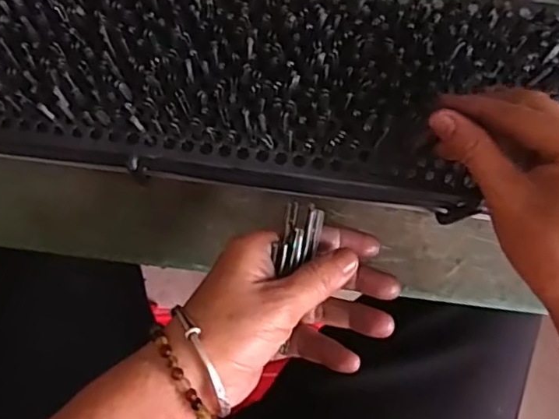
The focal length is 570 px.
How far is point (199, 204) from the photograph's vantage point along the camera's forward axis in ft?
1.359

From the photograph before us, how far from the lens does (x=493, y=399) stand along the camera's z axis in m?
0.464

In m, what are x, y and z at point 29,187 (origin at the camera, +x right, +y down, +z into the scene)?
(-0.188, -0.018, 0.409)

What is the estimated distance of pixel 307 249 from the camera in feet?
1.089

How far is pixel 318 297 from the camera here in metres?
0.317

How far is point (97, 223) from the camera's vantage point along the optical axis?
0.402 m

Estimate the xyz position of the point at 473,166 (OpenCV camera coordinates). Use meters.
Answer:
(0.101, -0.025, 0.308)

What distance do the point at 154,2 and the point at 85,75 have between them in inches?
2.56

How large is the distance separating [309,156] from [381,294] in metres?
0.092

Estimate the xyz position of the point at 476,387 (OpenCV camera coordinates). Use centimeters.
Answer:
(14.4, 12.8, 45.6)

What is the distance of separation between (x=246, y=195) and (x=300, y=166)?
7.8 cm

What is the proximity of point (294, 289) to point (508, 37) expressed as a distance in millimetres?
209

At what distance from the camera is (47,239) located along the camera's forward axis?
0.400 meters

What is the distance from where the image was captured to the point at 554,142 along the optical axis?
28.6 cm

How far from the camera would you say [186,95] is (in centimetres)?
34.1

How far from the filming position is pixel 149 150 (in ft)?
1.142
